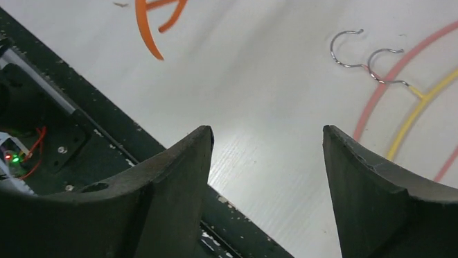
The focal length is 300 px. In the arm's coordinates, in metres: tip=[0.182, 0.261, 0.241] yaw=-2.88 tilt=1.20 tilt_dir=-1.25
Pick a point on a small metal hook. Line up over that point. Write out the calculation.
Small metal hook: pixel (347, 32)
Where the gripper would land: (296, 167)
Offset right in the image ≈ 0.073 m
Offset up in the image ≈ 0.171 m
Image right, in the arm's axes = (cos(yaw), sin(yaw)) = (cos(-2.88), sin(-2.88)) = (-0.966, -0.259)
Image up, in the arm's axes = (-sin(yaw), cos(yaw)) = (0.259, -0.966)
Move = offset right × image right + offset up × image up = 0.073 × (-0.966, -0.259) + 0.171 × (0.259, -0.966) = (-0.026, -0.184) m
Target = tip + move = (0.182, 0.261) + (-0.026, -0.184) = (0.156, 0.077) m
Length of the move = √((-0.026)² + (-0.184)²) = 0.186 m
Already lined up (within 0.02 m)? 0.186 ≥ 0.02, so no
